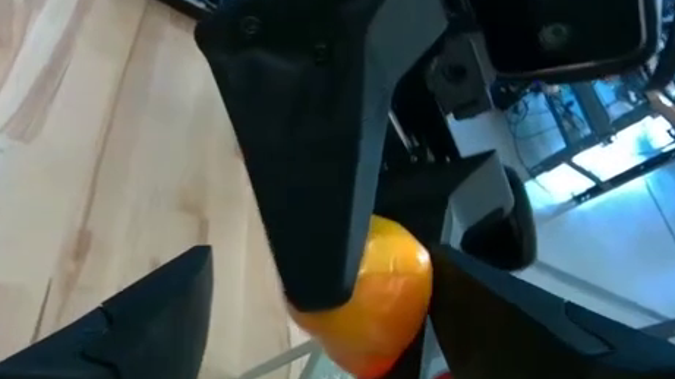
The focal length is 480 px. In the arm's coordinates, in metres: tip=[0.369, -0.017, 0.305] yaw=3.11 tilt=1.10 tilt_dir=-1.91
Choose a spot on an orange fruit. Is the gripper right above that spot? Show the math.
Orange fruit: pixel (372, 294)
Going straight down, the gripper lands at: (331, 270)
Gap right in the picture ≈ -0.004 m
Gap up in the picture ≈ -0.013 m
Picture right, in the arm's axes = (cos(yaw), sin(yaw)) = (cos(3.11), sin(3.11)) = (-1.000, 0.032)
Picture up, in the arm's axes = (-sin(yaw), cos(yaw)) = (-0.032, -1.000)
Move = gap right × picture right + gap up × picture up = -0.004 × (-1.000, 0.032) + (-0.013) × (-0.032, -1.000) = (0.004, 0.013) m
Target = tip + move = (0.369, -0.017) + (0.004, 0.013) = (0.373, -0.004) m
Distance to move = √(0.004² + 0.013²) = 0.014 m
Lined up (within 0.02 m)? 0.014 < 0.02, so yes
